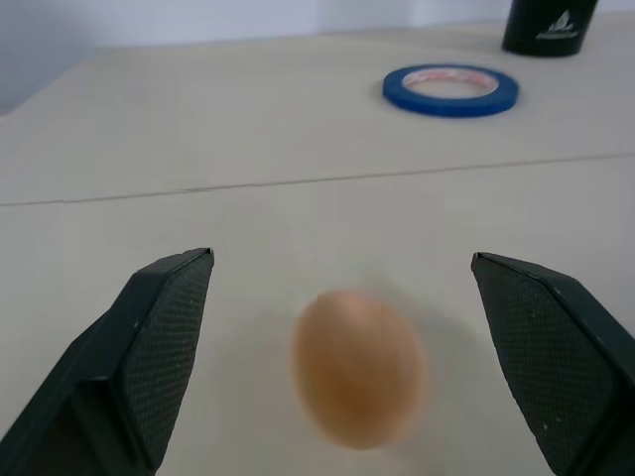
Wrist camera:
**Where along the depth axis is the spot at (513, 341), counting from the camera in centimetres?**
8.2 cm.

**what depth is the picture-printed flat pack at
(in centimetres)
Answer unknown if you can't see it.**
unknown

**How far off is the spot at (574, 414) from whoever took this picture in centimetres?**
6.4 cm.

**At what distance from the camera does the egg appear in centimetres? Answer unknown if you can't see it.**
12.8 cm.

